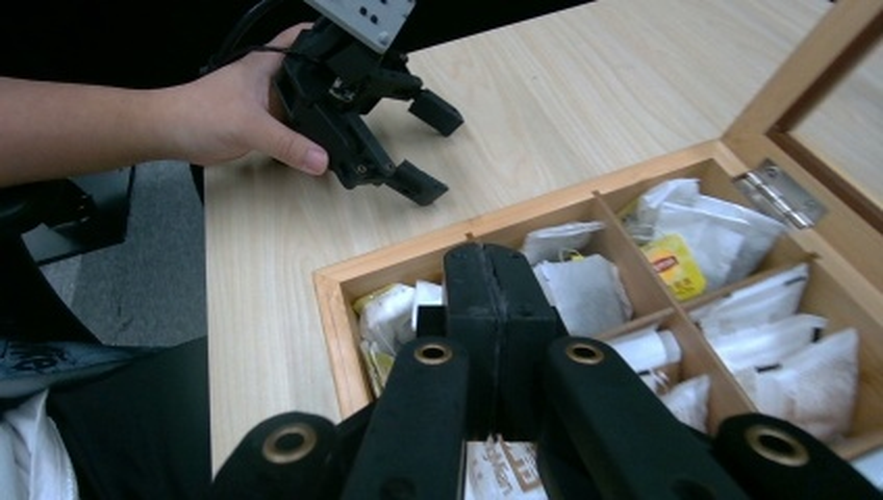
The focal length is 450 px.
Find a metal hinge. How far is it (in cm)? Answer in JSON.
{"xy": [767, 186], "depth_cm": 22.4}
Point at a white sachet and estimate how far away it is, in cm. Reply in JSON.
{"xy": [569, 236], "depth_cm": 22.5}
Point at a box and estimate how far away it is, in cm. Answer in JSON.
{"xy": [838, 244], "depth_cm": 20.1}
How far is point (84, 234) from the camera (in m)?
1.240
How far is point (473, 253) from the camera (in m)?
0.125
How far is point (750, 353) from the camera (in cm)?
19.1
